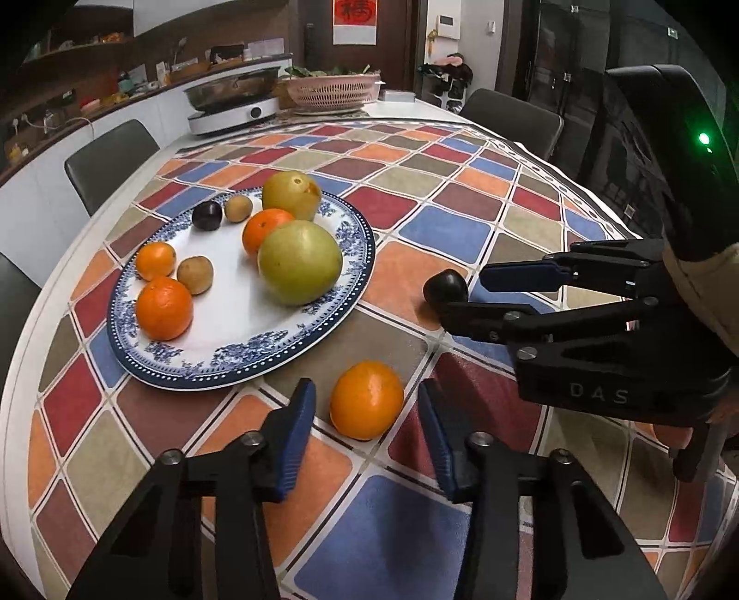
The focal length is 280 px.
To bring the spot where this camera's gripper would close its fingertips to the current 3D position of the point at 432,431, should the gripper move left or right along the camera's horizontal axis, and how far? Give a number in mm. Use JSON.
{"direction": "right", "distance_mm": 22}

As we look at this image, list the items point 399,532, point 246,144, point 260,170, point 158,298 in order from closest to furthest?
1. point 399,532
2. point 158,298
3. point 260,170
4. point 246,144

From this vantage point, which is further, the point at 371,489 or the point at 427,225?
the point at 427,225

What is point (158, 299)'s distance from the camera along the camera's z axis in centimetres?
13.3

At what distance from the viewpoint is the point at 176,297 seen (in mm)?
141

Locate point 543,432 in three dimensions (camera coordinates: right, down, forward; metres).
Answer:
(0.095, 0.063, 0.121)

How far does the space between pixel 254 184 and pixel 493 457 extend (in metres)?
0.342

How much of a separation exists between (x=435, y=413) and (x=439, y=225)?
189 mm

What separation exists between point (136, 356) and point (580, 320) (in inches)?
8.78

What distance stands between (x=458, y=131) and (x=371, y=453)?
0.631 meters

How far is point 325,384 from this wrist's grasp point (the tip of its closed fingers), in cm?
2.3

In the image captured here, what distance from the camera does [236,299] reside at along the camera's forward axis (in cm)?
17.3

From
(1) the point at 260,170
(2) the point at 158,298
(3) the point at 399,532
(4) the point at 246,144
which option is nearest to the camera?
(3) the point at 399,532

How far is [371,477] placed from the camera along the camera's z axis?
0.111 meters

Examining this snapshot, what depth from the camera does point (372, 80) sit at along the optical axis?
508 mm

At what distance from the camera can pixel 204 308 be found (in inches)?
6.60

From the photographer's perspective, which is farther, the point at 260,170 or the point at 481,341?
the point at 260,170

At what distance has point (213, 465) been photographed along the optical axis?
0.067 m

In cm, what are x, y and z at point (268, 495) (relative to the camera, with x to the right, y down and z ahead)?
(-2.6, 4.9, 6.2)

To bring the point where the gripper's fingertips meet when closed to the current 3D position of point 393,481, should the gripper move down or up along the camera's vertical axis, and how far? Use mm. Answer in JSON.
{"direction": "down", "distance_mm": 40}

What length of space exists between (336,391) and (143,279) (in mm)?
189

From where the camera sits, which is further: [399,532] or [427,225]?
[427,225]

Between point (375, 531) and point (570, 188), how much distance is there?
528 mm

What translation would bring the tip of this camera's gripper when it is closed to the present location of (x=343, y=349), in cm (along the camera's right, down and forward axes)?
(-1.2, -1.5, 2.4)

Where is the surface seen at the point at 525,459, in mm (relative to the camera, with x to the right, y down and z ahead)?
(48, 44, 68)

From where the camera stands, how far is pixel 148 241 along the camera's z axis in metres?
0.204

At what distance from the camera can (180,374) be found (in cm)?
12.4
